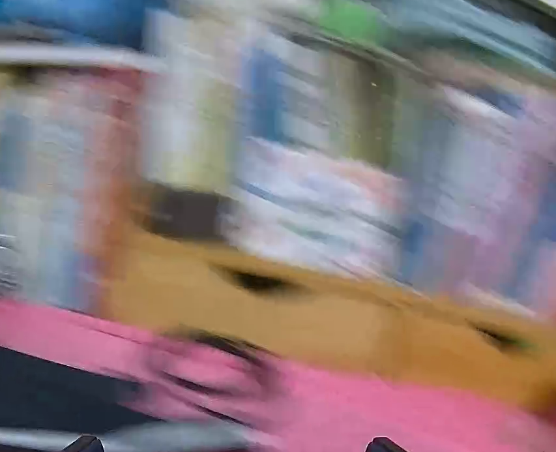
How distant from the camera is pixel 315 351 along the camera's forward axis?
39.8cm

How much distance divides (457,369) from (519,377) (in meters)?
0.07

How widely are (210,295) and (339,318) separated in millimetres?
107

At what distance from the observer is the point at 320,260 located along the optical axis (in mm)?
398

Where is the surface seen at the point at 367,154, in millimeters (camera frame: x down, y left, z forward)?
(-67, -82, 447)

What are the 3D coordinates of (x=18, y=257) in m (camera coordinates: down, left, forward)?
(0.021, 0.244, 0.420)

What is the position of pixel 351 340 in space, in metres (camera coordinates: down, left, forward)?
(0.093, -0.062, 0.397)

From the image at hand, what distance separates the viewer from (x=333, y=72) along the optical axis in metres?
0.44

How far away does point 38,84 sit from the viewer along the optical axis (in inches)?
15.72

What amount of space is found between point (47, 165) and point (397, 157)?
31.9 centimetres

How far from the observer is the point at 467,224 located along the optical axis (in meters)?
0.41

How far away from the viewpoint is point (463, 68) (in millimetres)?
430

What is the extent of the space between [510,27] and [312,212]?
303mm

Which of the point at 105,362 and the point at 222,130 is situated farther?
the point at 222,130

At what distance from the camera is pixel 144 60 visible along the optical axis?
1.370ft

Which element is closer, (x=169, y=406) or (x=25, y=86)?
(x=169, y=406)

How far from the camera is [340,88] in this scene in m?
0.44

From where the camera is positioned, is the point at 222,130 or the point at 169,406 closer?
the point at 169,406

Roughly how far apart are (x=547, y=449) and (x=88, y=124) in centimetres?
49.1

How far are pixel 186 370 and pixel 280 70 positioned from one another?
275mm

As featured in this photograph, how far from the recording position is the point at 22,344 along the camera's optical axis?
0.36 metres
